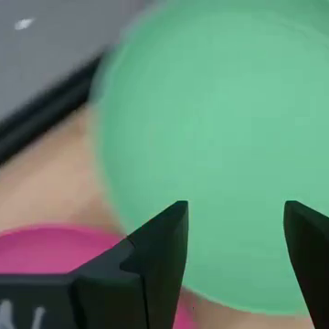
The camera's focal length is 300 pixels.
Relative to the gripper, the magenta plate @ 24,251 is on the left.
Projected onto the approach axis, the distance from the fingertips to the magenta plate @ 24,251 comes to 2.7 inches.
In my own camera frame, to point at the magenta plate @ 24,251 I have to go down.
